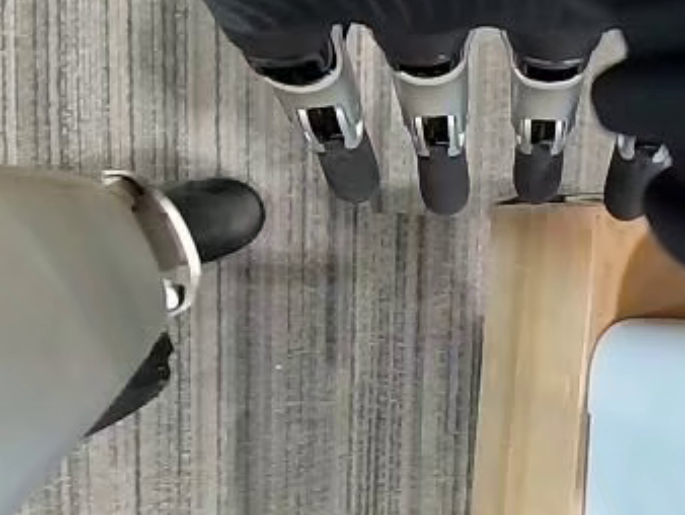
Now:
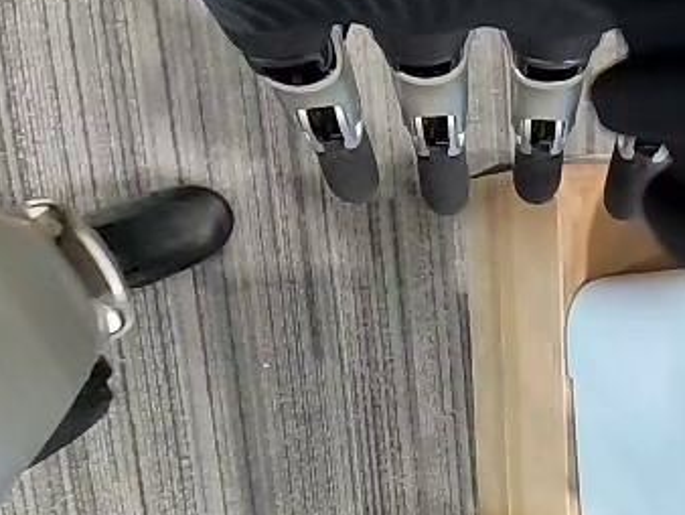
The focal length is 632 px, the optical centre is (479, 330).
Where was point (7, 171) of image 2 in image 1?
[48, 146]
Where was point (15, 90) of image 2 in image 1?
[67, 66]
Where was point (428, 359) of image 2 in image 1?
[437, 378]
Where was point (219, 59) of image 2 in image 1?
hidden
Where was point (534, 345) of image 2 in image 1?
[549, 378]
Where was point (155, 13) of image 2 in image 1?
hidden
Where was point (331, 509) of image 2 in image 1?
out of view
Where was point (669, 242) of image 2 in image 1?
on the gripper
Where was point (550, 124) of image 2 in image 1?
on the gripper
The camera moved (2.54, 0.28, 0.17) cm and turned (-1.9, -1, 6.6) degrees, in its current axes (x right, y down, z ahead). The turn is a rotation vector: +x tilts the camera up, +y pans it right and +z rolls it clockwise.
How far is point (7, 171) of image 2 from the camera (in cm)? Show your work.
Same point in image 1: (48, 146)
Lens distortion: small
With the camera's turn undone = (48, 146) rotated by (1.9, 1, -6.6) degrees = (41, 176)
Parallax in x = 41 - 7 = 34 px
Pixels from centre = 41 - 479 = -438 px
Depth = (focal length * move right - pixels from centre * move ahead) / parallax = (632 * 2.54 - (-438) * 0.17) / 34 = (1605.28 - (-74.46)) / 34 = 1679.74 / 34 = 49.4 cm
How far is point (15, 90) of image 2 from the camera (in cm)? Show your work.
Same point in image 1: (67, 66)
Lens distortion: small
With the camera's turn undone = (67, 66) rotated by (1.9, 1, -6.6) degrees = (49, 93)
Parallax in x = 49 - 15 = 34 px
Pixels from centre = 49 - 479 = -430 px
Depth = (focal length * move right - pixels from centre * move ahead) / parallax = (632 * 2.54 - (-430) * 0.17) / 34 = (1605.28 - (-73.1)) / 34 = 1678.38 / 34 = 49.4 cm
